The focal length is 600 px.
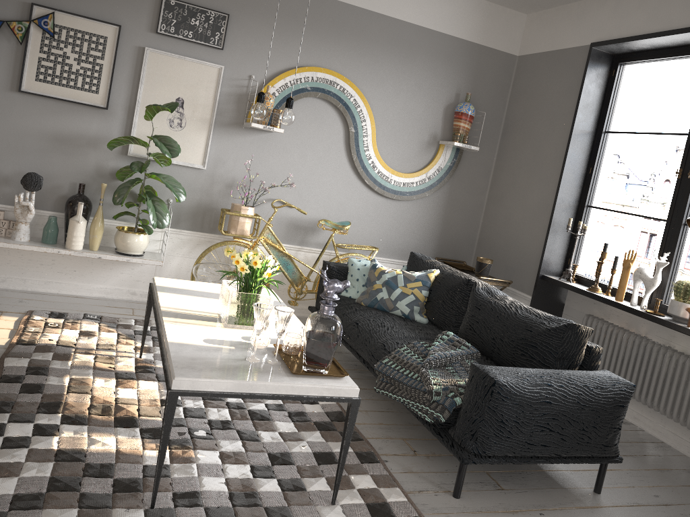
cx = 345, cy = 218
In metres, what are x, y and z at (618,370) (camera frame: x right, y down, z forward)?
(1.90, 1.06, 4.15)

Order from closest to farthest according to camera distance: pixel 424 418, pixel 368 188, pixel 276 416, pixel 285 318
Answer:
pixel 285 318
pixel 424 418
pixel 276 416
pixel 368 188

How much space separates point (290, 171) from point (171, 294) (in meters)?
2.01

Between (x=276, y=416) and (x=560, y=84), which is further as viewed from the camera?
(x=560, y=84)

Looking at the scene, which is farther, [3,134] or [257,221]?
[257,221]

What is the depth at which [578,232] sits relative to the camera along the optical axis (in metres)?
4.57

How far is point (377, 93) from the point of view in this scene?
16.5ft

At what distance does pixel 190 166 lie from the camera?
4570 mm

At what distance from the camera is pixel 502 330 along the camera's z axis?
3272mm

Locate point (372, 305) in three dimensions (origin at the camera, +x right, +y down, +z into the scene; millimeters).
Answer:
(192, 606, 4096)

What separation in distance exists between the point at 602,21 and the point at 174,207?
3.57 metres

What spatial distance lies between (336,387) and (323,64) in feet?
10.4

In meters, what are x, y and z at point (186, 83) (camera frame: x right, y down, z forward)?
(-1.19, -1.01, 4.48)

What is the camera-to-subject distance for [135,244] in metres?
4.27

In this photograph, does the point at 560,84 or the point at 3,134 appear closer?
the point at 3,134

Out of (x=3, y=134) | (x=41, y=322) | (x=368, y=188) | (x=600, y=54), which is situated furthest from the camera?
(x=368, y=188)

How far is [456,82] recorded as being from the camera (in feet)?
17.3

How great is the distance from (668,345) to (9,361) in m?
3.95

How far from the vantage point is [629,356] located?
4.11 m

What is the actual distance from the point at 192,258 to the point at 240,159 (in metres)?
0.87

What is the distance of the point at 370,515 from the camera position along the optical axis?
2347 millimetres

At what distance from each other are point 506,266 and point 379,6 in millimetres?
2455

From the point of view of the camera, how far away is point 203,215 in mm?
4698
